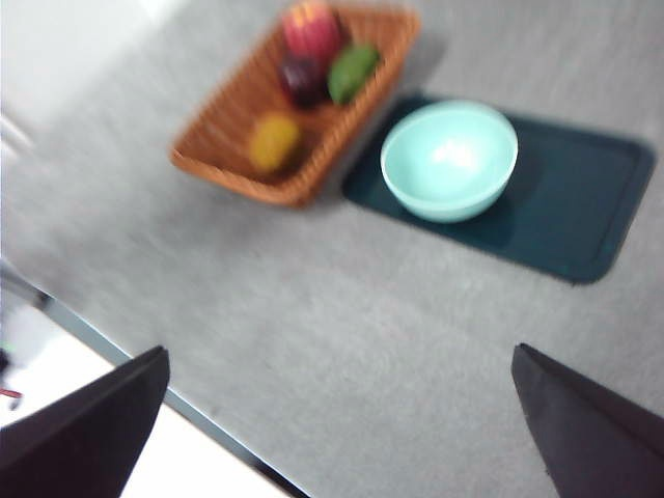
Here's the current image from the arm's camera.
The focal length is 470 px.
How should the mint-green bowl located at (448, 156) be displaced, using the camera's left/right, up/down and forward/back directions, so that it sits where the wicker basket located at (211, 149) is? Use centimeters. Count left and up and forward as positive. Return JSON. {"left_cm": 26.2, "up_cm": 2.4, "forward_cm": 8.5}
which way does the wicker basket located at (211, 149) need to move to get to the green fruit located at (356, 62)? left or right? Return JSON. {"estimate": "right"}
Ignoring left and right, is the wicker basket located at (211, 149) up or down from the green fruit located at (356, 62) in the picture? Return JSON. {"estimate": "down"}
